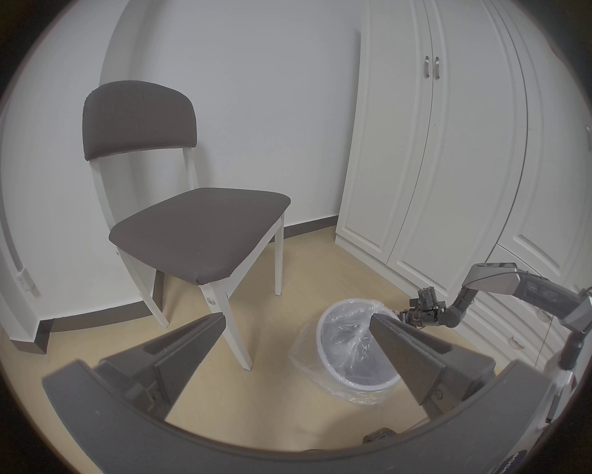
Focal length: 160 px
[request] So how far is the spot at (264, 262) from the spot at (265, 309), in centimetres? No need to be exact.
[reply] Straight line: 31 cm.
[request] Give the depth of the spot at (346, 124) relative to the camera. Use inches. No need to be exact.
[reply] 36 in or so.
